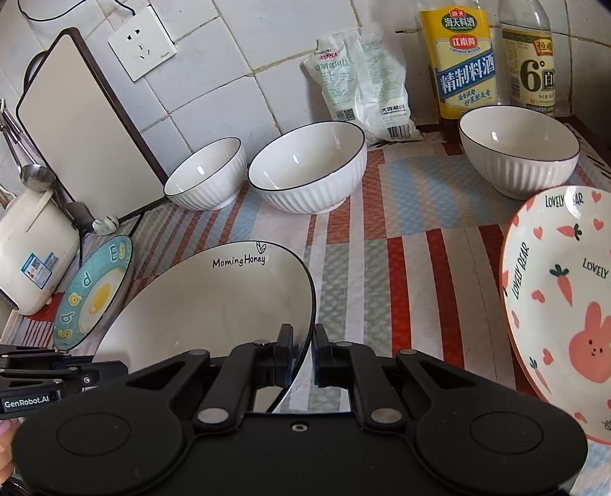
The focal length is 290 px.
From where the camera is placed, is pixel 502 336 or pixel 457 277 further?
pixel 457 277

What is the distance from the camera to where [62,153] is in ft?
1.306

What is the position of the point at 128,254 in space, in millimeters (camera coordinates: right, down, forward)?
(-259, 7, 373)

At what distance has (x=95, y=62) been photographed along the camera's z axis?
0.288 m

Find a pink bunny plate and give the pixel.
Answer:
(568, 308)

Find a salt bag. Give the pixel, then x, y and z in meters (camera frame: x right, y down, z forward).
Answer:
[363,84], at (0.068, -0.192, 0.300)

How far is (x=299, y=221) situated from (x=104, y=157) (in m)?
0.376

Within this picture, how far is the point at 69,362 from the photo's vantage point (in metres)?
0.171

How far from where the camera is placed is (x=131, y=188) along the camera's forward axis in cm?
44.4

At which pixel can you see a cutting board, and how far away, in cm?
(84, 131), 36.4 cm

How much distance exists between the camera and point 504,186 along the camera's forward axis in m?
0.201

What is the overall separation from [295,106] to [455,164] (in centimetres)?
22.1

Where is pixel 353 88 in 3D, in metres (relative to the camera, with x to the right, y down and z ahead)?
(0.057, -0.187, 0.303)

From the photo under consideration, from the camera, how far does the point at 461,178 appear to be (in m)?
0.259

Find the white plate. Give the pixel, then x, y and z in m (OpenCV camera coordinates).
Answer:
(210,300), at (-0.072, 0.039, 0.211)

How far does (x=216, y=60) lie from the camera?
1.050 feet

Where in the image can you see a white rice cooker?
(29, 253)

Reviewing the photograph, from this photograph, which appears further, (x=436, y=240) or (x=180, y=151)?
(x=180, y=151)

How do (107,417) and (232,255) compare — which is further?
(232,255)

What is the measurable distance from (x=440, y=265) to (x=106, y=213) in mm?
592

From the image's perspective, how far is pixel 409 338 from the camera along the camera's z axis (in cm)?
18.1

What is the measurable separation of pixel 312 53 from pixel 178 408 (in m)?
0.379
